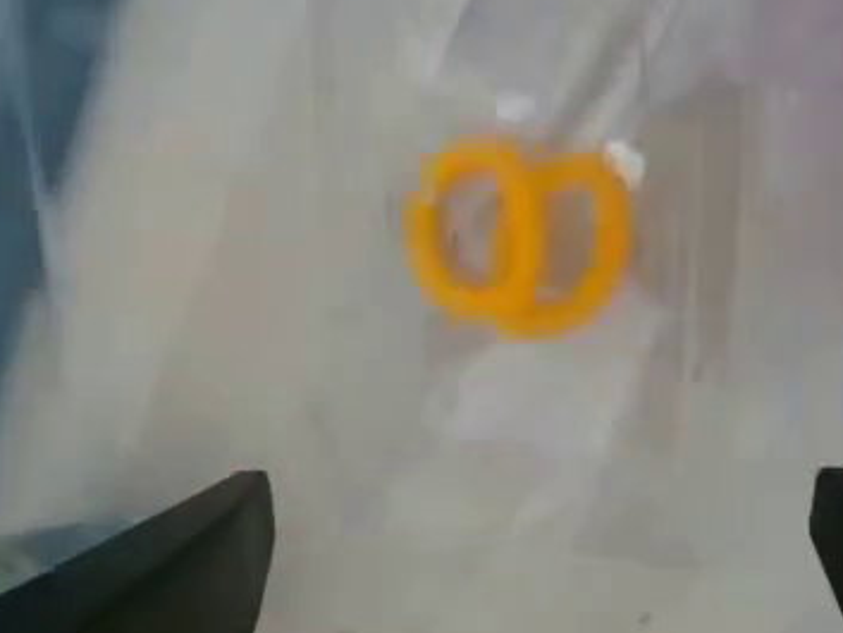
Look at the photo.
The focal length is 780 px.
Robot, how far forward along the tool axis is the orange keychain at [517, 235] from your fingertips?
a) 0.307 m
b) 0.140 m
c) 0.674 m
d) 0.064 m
b
